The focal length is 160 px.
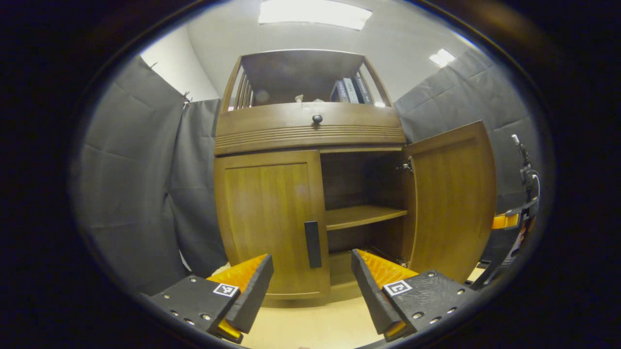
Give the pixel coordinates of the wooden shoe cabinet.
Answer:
(310, 131)

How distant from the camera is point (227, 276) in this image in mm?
79

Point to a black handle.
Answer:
(313, 244)

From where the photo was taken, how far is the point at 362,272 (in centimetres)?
9.3

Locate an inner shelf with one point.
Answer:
(364, 215)

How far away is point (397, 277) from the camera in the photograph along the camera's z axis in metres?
0.074

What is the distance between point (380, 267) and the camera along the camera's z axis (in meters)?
0.092

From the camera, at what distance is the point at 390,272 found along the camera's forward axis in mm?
83

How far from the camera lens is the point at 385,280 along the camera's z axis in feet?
0.241

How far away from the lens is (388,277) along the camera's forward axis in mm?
77
